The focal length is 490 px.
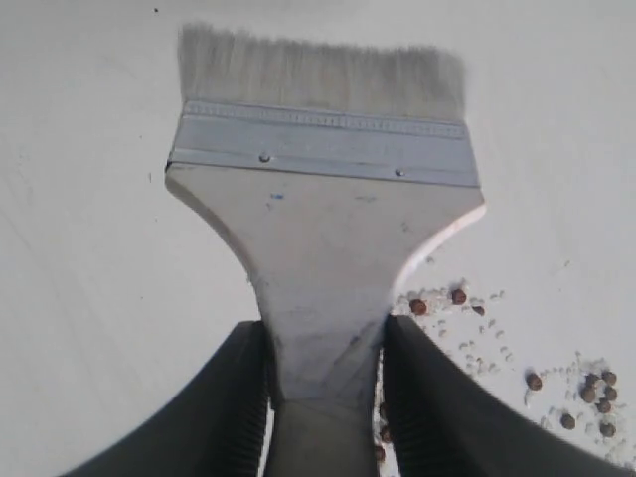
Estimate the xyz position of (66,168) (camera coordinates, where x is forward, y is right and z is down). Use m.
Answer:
(0.201, -0.102, -0.021)

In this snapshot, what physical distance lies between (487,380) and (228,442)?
209 millimetres

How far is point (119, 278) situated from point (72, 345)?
0.032 meters

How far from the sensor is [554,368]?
0.847ft

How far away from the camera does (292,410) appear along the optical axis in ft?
0.257

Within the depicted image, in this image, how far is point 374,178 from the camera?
0.395 feet

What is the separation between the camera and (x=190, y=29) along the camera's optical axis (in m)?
0.209

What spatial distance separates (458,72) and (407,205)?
0.148 m

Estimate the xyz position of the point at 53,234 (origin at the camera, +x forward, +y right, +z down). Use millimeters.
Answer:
(200, -107, 6)

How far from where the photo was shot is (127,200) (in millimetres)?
206

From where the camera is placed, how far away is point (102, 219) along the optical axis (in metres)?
0.204

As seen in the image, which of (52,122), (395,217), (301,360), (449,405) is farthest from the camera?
(52,122)

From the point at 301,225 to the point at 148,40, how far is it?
138 millimetres

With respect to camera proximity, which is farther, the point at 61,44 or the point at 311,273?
the point at 61,44

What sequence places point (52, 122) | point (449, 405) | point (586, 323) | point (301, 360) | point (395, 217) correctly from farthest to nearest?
point (586, 323), point (52, 122), point (395, 217), point (301, 360), point (449, 405)

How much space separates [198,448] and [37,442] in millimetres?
179

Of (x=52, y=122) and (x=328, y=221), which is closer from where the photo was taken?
(x=328, y=221)

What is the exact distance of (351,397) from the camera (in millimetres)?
82

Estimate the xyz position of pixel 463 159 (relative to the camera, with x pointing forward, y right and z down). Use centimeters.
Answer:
(12.7, 3.8, -1.5)

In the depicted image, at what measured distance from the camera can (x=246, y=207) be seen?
0.372 ft

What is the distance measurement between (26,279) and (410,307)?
0.549ft

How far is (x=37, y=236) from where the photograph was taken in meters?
0.199
